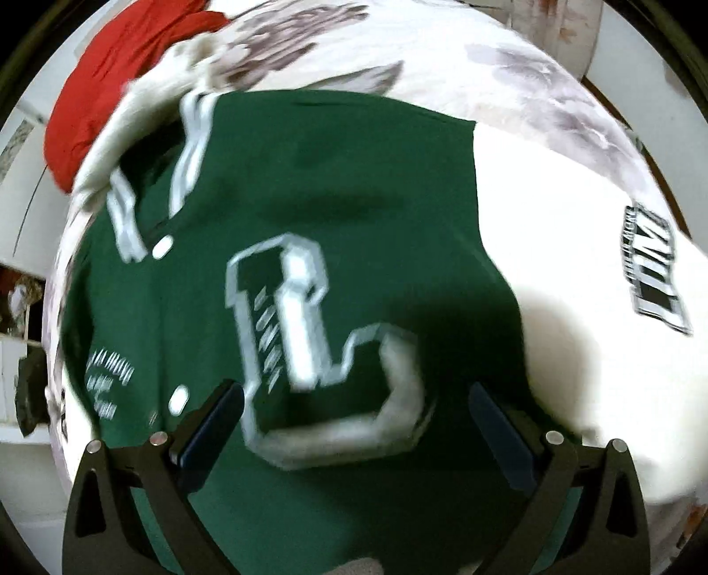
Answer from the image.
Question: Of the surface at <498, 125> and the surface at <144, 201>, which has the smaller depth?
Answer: surface at <498, 125>

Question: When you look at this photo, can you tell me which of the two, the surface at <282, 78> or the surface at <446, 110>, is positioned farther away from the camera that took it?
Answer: surface at <282, 78>

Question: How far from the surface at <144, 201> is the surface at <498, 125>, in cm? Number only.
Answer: 32.6

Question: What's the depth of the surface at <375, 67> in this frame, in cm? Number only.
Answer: 20.8

